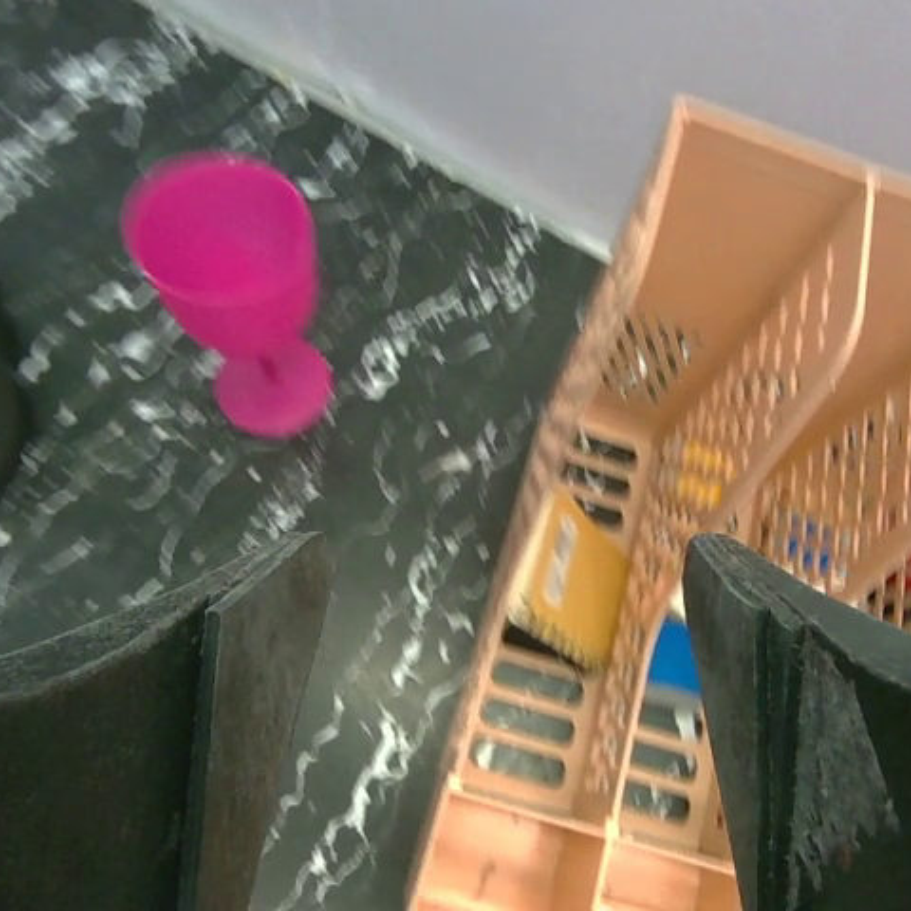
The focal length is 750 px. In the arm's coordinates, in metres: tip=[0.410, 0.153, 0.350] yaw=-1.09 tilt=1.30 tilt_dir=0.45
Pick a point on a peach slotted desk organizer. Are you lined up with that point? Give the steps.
Peach slotted desk organizer: at (824, 355)
Where the gripper would land, going straight down: (432, 711)
Gap right in the image ≈ 0.132 m
Gap up in the image ≈ 0.105 m
Image right, in the arm's axes = (cos(yaw), sin(yaw)) = (cos(-1.09), sin(-1.09)) = (0.462, -0.887)
Image up, in the arm's axes = (-sin(yaw), cos(yaw)) = (0.887, 0.462)
Move = gap right × image right + gap up × image up = 0.132 × (0.462, -0.887) + 0.105 × (0.887, 0.462) = (0.154, -0.069) m
Goal = tip + move = (0.410, 0.153) + (0.154, -0.069) = (0.564, 0.084) m
Distance to move = √(0.154² + (-0.069)²) = 0.169 m
Lined up (within 0.02 m)? 0.169 ≥ 0.02, so no
